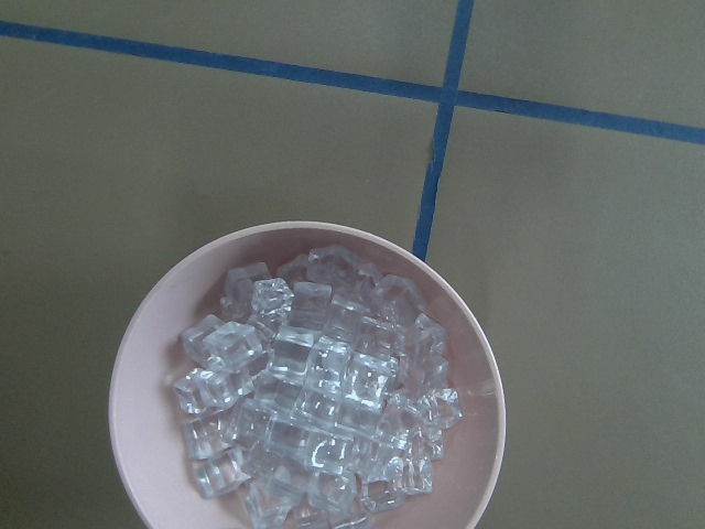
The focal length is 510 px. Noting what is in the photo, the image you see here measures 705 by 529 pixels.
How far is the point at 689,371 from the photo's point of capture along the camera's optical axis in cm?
34.0

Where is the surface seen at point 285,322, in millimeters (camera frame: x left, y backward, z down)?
(40, -299, 35)

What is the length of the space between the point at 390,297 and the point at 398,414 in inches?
2.74

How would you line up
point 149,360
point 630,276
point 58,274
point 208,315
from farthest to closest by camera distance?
point 58,274 → point 630,276 → point 208,315 → point 149,360

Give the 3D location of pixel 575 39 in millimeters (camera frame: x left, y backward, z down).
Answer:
(-145, -332, -146)

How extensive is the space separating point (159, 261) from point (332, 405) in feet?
0.538

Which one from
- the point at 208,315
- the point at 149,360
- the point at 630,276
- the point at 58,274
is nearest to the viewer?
the point at 149,360

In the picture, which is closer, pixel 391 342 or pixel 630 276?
pixel 391 342

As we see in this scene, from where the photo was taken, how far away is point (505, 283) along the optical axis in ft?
1.130

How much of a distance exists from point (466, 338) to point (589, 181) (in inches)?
5.89

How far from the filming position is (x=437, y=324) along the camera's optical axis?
0.305m

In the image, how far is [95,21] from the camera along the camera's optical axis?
0.353 m

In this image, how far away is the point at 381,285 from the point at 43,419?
27.3 centimetres

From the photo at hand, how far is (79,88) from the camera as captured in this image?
356 millimetres

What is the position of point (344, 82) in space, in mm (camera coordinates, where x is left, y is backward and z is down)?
(6, -343, -122)

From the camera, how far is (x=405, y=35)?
1.112ft

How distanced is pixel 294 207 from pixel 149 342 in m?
0.130

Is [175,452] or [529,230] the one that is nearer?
[175,452]

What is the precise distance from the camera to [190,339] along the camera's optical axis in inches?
12.16

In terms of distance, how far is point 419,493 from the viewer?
0.303 meters

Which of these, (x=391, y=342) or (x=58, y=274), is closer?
(x=391, y=342)

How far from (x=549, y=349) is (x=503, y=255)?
7.1 centimetres

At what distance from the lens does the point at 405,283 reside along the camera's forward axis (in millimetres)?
299
